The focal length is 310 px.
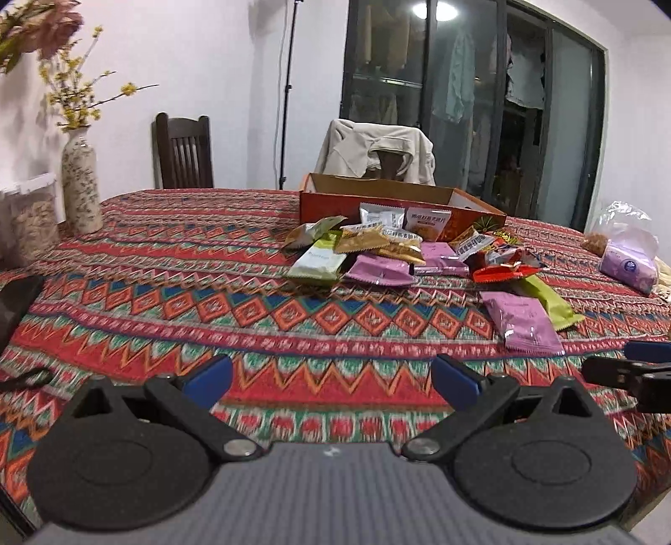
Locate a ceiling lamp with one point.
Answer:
(445, 12)

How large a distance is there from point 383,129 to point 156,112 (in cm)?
95.5

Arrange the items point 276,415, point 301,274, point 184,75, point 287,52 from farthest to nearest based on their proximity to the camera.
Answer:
1. point 287,52
2. point 184,75
3. point 301,274
4. point 276,415

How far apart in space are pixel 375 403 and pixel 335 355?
0.053 m

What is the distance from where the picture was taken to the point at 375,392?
7.68 inches

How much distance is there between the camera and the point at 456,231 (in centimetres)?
44.7

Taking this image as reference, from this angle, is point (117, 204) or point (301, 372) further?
point (117, 204)

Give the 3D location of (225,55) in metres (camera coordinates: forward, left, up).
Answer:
(1.171, 0.522, 1.092)

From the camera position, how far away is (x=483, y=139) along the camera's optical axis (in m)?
2.238

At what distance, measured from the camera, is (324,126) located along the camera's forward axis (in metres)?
1.839

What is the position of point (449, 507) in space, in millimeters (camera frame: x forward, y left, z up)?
(41, -20, -39)

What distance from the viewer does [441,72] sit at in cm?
206.5

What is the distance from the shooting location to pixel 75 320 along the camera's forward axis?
0.707ft

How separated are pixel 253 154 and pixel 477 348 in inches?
77.72

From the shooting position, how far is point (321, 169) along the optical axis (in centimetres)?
135.7

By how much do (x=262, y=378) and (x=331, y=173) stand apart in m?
1.254

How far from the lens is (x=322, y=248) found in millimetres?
357

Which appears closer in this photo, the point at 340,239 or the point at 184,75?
the point at 340,239
